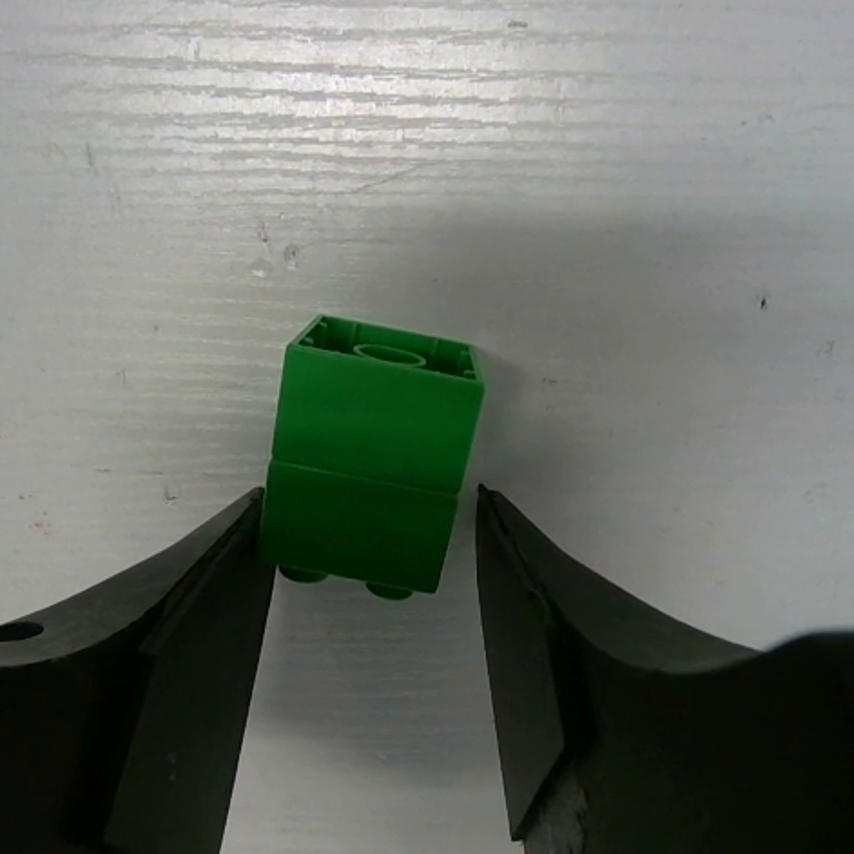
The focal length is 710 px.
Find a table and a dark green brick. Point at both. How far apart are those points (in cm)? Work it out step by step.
Table: pixel (695, 202), depth ≈ 13.1 cm
Dark green brick: pixel (378, 421), depth ≈ 11.3 cm
Offset in the image plane ≈ 7.1 cm
Depth offset = 13.1 − 11.3 = 1.8 cm
Total distance = √(offset in the image plane² + depth offset²) = √(7.1² + 1.8²) = 7.3 cm
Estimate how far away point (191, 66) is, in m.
0.127
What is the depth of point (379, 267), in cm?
13.7
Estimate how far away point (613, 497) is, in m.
0.148
